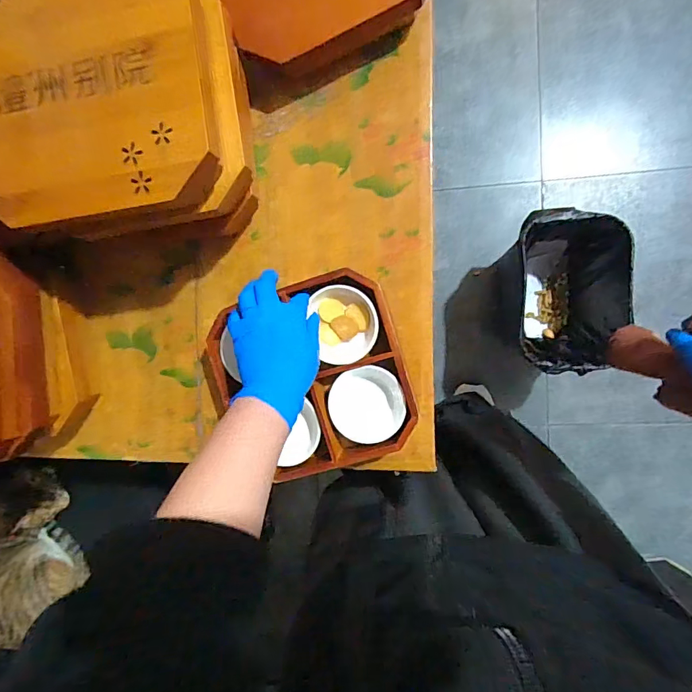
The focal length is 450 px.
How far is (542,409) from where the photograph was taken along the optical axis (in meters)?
1.179

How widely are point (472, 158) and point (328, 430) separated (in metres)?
0.984

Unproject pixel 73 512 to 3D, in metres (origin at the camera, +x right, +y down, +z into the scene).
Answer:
(-0.525, 0.321, 0.872)

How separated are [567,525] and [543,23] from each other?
3.924ft

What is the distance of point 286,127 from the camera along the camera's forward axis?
0.540 meters

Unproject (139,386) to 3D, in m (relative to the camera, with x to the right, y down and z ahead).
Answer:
(-0.270, 0.053, 0.590)

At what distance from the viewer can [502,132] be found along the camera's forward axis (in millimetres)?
1173

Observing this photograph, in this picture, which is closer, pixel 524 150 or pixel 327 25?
pixel 327 25

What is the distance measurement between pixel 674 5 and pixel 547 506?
51.13 inches

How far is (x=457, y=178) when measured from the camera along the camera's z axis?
1211 millimetres

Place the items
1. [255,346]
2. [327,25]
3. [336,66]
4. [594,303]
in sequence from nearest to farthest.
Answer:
[255,346]
[327,25]
[336,66]
[594,303]

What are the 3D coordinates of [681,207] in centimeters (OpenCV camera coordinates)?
(83.5, -34.4, 112.5)

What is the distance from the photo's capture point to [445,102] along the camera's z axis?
47.91 inches

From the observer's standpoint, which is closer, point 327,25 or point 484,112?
point 327,25

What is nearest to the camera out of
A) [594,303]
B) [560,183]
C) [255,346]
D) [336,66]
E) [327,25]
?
[255,346]

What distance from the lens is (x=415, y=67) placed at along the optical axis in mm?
510

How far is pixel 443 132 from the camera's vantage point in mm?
1229

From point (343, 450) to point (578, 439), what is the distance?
0.966 m

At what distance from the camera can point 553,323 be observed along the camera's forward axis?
1056 mm

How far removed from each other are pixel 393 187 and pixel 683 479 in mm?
1086

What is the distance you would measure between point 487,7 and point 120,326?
47.29 inches

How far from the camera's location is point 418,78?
0.509 meters

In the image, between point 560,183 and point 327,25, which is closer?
point 327,25
